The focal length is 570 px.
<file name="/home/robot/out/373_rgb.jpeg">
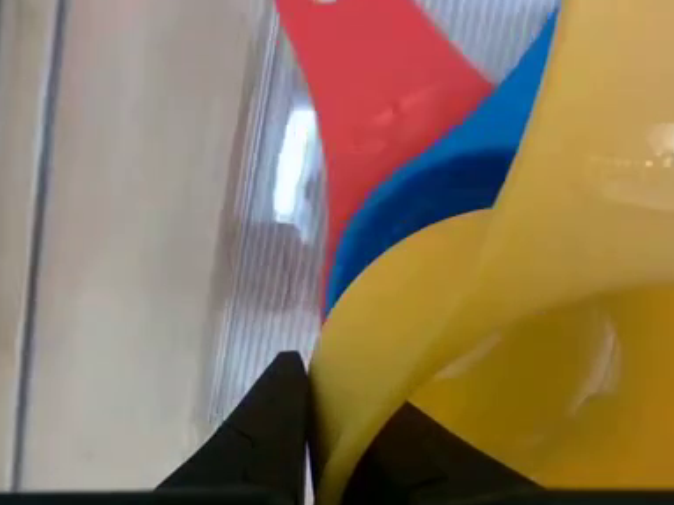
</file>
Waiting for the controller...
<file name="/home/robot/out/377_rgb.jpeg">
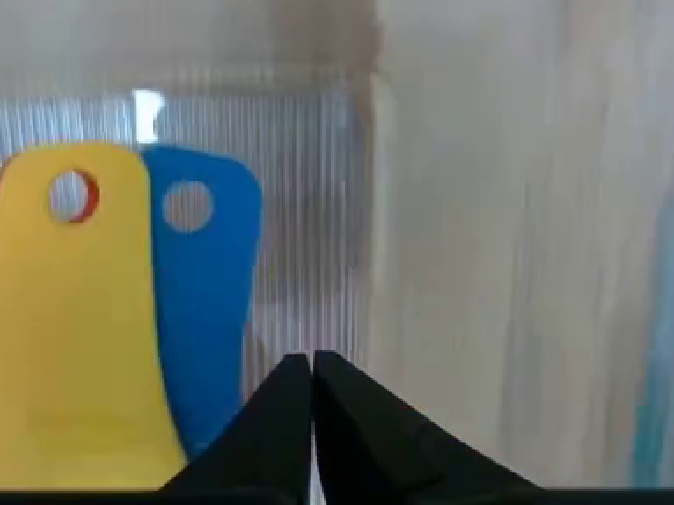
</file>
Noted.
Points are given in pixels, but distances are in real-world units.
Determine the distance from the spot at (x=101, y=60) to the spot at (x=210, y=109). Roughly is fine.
3 centimetres

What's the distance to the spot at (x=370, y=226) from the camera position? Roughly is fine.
17 centimetres

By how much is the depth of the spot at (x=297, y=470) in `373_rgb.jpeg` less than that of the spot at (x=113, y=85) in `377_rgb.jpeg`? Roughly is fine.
9 centimetres

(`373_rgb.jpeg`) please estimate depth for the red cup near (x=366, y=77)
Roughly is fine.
19 centimetres

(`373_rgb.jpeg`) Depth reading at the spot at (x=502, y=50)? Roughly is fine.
19 centimetres

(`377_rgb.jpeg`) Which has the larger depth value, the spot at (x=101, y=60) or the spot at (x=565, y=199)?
The spot at (x=565, y=199)

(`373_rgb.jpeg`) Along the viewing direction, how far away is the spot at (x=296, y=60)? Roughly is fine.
19 centimetres

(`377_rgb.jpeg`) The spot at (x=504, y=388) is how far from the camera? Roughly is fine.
18 centimetres

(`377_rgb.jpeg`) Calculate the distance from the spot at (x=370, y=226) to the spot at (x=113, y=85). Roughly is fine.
8 centimetres

